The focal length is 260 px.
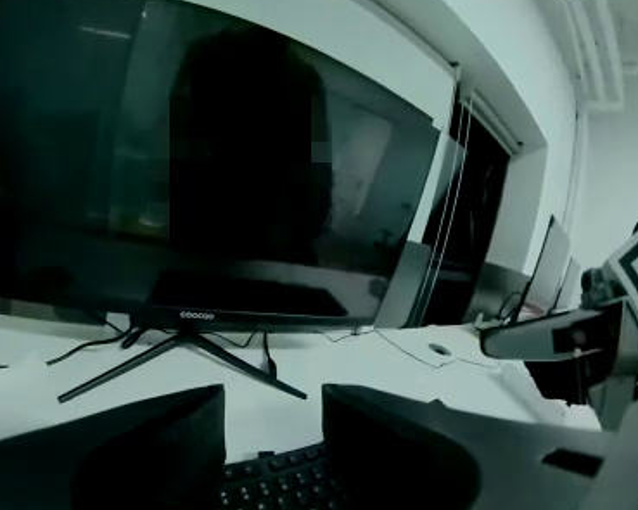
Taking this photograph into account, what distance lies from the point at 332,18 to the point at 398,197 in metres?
0.62

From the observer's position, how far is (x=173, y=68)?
20.5 centimetres

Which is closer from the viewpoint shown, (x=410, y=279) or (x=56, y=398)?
(x=56, y=398)

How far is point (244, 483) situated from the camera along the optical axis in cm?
19.3

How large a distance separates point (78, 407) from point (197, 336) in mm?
206

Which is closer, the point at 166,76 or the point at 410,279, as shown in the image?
the point at 166,76

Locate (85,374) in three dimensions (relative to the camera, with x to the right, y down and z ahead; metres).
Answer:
(-0.306, 0.165, 0.249)

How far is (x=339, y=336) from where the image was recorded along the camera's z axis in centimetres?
60.8

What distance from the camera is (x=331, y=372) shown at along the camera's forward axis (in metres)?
0.46

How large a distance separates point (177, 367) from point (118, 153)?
1.011 ft

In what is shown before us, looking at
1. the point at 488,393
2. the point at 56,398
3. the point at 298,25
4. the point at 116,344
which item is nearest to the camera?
the point at 56,398

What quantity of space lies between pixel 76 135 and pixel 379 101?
36.4cm

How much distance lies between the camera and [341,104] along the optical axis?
0.30m

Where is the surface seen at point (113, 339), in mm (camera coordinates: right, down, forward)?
(-323, 139, 328)

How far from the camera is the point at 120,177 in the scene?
0.22 m

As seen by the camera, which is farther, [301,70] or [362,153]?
[362,153]

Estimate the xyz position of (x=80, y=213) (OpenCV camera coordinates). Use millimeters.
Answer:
(-250, -45, 207)

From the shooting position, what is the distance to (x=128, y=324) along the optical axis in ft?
1.16

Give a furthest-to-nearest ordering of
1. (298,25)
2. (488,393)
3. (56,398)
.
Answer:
(298,25)
(488,393)
(56,398)

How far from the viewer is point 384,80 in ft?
2.40

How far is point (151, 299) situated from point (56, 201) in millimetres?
158

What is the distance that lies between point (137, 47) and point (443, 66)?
1.09 meters

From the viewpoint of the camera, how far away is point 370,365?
0.51 meters
